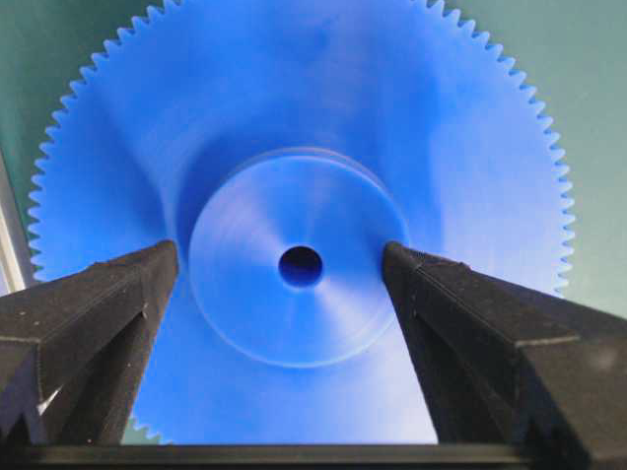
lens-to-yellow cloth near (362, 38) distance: not in view
